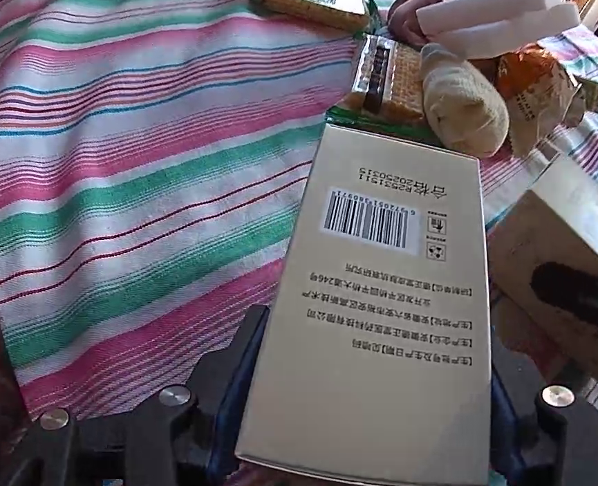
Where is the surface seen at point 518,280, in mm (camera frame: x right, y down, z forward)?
(98, 19, 173)

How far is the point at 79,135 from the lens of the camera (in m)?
0.182

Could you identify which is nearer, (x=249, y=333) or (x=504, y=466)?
(x=504, y=466)

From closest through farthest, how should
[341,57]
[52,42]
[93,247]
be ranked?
[93,247] → [52,42] → [341,57]

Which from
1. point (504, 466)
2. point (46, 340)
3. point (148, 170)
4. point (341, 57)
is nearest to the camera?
point (504, 466)

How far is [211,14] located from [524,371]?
0.987 feet

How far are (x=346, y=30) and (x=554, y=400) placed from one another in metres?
0.313

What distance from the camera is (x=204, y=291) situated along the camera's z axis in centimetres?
15.7

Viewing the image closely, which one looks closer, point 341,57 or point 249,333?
point 249,333

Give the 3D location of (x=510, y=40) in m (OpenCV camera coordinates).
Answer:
(0.126, -0.123, 0.214)

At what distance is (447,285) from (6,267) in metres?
0.151

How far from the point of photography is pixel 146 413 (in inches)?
3.06

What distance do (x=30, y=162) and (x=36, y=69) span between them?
7.0 centimetres

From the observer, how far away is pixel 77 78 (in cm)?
20.5

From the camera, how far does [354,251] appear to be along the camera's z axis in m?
0.102

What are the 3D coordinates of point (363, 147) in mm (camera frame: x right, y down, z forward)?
(19, -28, 121)

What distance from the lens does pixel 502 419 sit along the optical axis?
7.6cm

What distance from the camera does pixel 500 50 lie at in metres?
0.216

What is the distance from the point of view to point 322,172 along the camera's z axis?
0.115m

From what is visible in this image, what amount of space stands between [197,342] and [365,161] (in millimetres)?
85

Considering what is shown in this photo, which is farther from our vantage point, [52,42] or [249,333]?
[52,42]

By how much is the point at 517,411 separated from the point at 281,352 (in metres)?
0.051

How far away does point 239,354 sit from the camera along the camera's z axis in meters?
0.097
